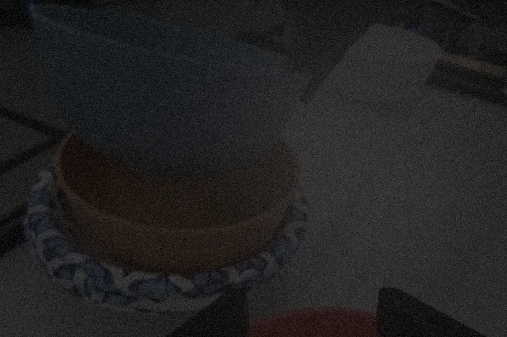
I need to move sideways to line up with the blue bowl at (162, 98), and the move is 2.4 inches to the left.
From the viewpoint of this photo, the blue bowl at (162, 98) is 8.4 inches away.
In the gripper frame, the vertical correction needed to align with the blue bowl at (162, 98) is 1.6 inches up.
